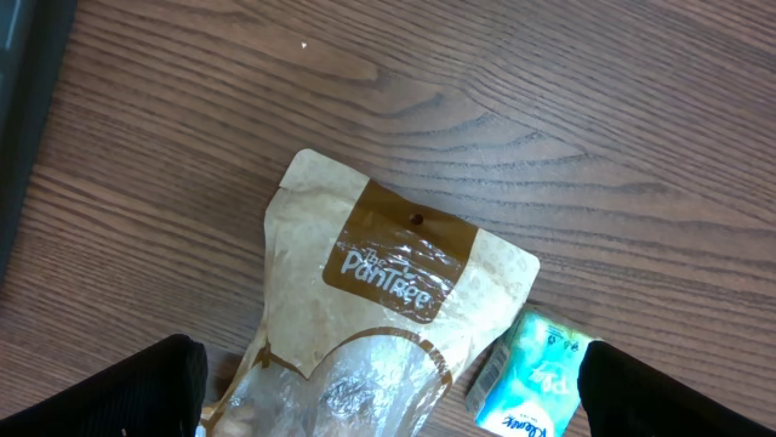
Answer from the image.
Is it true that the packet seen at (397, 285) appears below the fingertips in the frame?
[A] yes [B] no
[B] no
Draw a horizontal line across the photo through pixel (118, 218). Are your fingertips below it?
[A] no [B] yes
[B] yes
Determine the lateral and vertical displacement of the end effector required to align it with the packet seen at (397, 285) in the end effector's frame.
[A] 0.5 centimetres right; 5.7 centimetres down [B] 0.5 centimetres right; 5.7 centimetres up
[A] 0.5 centimetres right; 5.7 centimetres down
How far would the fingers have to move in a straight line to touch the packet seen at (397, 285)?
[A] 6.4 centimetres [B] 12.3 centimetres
[B] 12.3 centimetres
